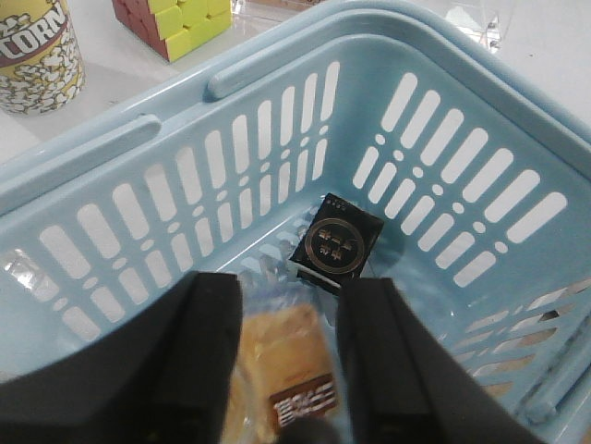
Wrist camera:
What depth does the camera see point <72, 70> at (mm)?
Somewhere near 423 millimetres.
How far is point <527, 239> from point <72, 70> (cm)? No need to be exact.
That's roughly 41 centimetres.
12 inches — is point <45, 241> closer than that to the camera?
Yes.
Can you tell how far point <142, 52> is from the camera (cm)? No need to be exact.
I'd say 49 centimetres.
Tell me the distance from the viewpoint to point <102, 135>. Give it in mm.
It's roughly 209 millimetres from the lens.
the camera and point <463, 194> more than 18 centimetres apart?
Yes.
